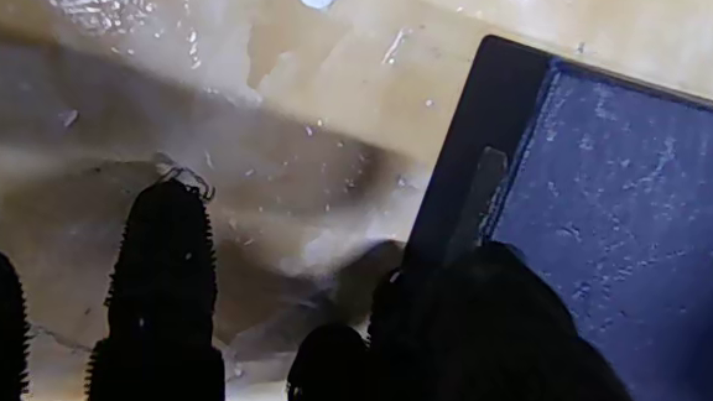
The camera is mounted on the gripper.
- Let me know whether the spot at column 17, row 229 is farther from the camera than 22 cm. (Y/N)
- N
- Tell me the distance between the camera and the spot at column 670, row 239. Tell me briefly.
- About 19 cm.
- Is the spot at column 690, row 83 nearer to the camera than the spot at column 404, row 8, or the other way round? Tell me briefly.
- The spot at column 404, row 8, I think.
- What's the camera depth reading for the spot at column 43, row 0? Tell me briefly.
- 12 cm or so.
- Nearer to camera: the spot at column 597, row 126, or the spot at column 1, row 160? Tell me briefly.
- The closer one is the spot at column 1, row 160.
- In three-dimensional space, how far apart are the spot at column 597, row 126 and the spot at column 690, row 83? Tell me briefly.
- Looks like 6 cm.
